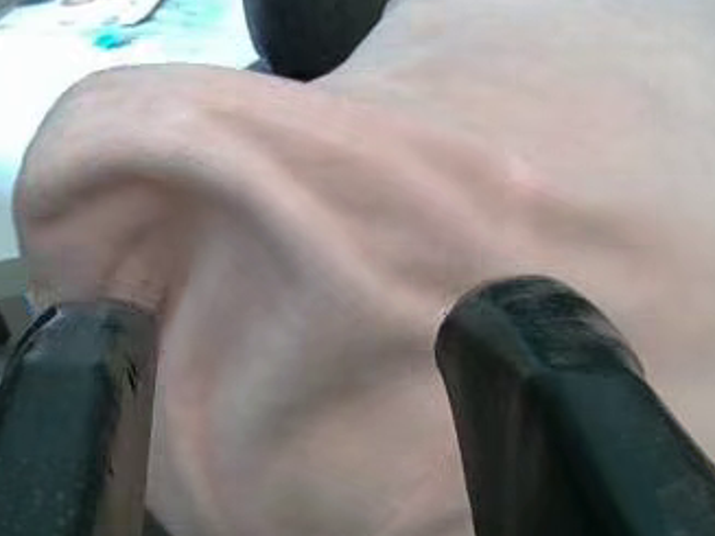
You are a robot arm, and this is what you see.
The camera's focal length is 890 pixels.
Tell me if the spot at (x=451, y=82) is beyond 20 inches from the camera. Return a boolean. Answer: False
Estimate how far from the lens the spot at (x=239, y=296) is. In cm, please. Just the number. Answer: 17.2
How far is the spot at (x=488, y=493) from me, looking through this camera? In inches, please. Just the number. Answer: 3.5
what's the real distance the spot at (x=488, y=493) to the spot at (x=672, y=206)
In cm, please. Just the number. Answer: 13.7
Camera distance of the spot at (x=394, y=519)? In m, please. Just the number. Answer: 0.171
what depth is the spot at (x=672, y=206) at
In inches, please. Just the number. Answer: 8.2
